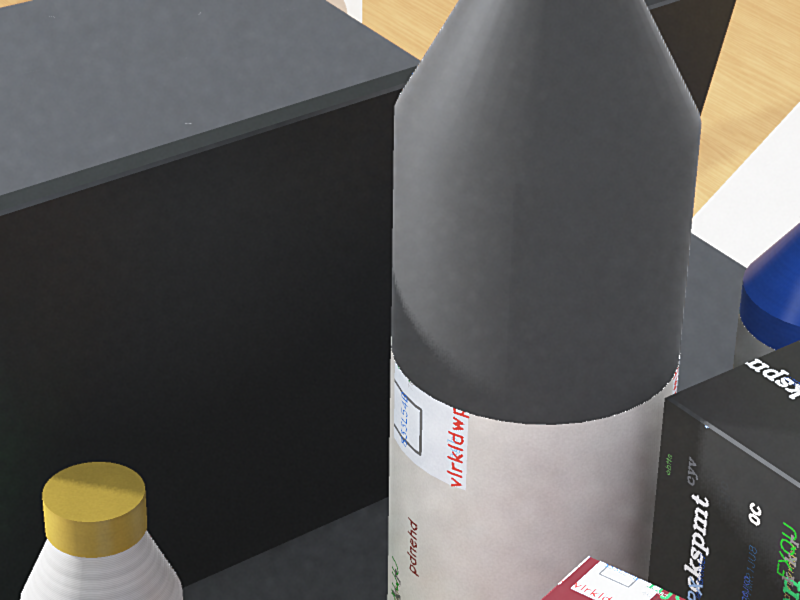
How far away from the viewer does pixel (700, 69) sit? Give it in millimeters. Answer: approx. 788 mm
Give me the depth of pixel (365, 407). Give it in millimeters. Answer: approx. 791 mm
how far away is pixel (421, 244) from the camera in this shot
Give it in millimeters. Answer: approx. 604 mm
Is pixel (240, 245) set back farther from the camera than pixel (731, 79)? Yes or no? Answer: no
